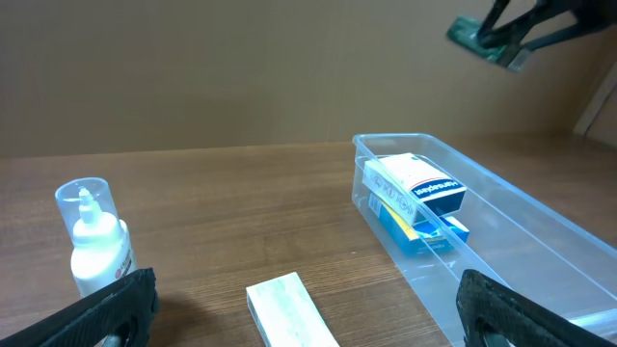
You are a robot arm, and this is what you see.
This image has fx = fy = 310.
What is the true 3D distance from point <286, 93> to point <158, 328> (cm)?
Close to 43 cm.
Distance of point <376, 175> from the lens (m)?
It's 0.39 m away.
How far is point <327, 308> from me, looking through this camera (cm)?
Somewhere near 30 cm.
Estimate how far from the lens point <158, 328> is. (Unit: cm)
Point <158, 328> sits about 27 cm away.
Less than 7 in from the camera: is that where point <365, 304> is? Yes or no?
No.
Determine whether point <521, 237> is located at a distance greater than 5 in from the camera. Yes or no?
Yes.
